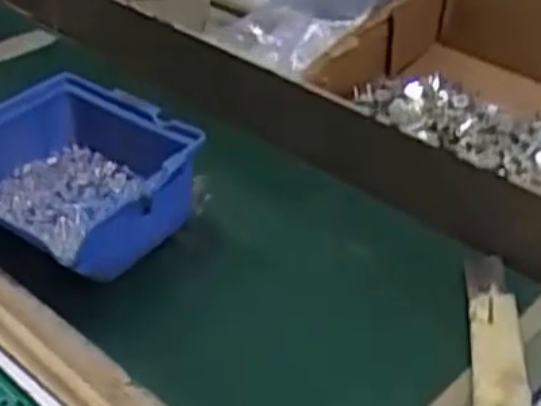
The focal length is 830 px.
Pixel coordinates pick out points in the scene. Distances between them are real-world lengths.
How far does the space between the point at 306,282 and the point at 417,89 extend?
298mm

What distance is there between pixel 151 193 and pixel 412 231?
0.131 metres

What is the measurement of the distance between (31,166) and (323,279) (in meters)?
0.161

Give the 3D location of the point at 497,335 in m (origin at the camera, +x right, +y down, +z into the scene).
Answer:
(0.096, 0.056, 0.362)

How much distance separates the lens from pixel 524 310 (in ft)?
1.230

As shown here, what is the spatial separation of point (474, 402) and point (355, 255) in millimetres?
100

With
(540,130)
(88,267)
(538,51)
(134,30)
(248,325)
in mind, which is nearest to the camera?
(88,267)

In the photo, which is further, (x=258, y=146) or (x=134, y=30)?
(x=134, y=30)

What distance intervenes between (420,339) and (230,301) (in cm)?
9.0

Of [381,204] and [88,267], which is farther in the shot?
[381,204]

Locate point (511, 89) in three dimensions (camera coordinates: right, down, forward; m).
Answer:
(0.199, -0.094, 0.710)

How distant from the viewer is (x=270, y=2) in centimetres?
80.0

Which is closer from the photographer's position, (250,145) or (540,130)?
(250,145)

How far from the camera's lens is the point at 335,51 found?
2.163ft

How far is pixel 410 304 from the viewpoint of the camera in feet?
1.270

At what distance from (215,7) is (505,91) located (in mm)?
342

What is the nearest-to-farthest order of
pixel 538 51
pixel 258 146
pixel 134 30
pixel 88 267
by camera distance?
1. pixel 88 267
2. pixel 258 146
3. pixel 134 30
4. pixel 538 51

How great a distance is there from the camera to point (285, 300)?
1.307 ft

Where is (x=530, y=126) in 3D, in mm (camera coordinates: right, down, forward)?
(188, -56, 625)

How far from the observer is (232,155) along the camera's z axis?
0.471 metres

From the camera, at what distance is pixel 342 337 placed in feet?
1.297

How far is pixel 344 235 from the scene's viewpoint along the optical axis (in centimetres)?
42.0

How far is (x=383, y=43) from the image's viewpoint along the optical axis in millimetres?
673
